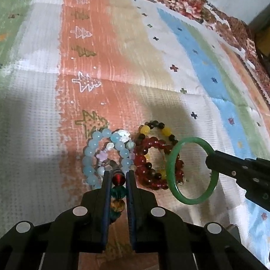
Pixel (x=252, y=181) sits 14 cm from the camera.
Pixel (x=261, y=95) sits 70 cm from the camera.
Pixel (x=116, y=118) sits 24 cm from the camera.
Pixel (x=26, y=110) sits 18 cm from the camera.
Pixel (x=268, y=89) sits 82 cm from the camera.
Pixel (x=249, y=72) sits 76 cm from the camera.
